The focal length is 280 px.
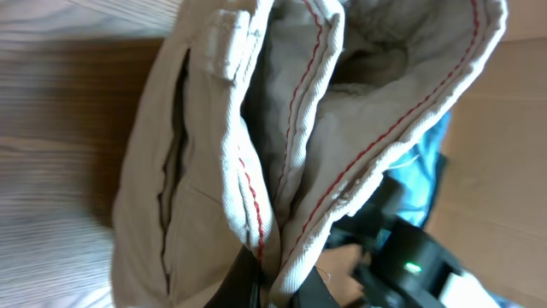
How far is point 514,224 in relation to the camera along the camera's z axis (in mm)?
733

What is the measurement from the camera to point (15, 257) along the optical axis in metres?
0.25

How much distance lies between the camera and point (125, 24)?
0.895 ft

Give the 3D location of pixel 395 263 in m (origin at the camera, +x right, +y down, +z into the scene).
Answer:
(0.112, 0.101, 0.257)

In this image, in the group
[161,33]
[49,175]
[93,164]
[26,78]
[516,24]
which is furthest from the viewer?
[516,24]

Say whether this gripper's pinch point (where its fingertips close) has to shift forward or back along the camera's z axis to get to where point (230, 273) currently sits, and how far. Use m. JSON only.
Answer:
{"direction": "back", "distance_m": 0.026}

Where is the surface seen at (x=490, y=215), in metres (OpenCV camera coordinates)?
(0.606, 0.169, 0.772)

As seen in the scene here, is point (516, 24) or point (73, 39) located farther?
point (516, 24)

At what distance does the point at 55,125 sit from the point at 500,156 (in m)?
0.98

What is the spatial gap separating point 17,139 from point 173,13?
0.624 feet

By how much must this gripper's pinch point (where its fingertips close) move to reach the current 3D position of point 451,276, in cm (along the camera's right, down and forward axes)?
(16.7, 8.1, 16.3)

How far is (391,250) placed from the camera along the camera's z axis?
10.38 inches

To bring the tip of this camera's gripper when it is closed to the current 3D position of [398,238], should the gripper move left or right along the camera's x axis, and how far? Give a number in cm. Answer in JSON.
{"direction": "right", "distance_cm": 12.1}

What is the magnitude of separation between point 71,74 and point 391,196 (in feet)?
1.00

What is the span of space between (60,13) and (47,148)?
120mm

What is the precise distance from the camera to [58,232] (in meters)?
0.27

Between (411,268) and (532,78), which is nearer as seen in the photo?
(411,268)

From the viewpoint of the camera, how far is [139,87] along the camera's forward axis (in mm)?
291

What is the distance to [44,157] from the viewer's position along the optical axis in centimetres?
24.9

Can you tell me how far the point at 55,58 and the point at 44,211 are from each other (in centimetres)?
14.0

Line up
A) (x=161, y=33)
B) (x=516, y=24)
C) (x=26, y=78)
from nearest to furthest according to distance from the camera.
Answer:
(x=26, y=78) → (x=161, y=33) → (x=516, y=24)

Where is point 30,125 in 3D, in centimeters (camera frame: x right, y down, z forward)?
(-21.3, -2.6, 23.9)

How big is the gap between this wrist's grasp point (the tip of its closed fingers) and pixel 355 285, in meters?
0.66

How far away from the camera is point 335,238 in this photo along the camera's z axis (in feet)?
0.94

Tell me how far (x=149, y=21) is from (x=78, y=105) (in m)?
0.11

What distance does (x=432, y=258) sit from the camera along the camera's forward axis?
259 millimetres
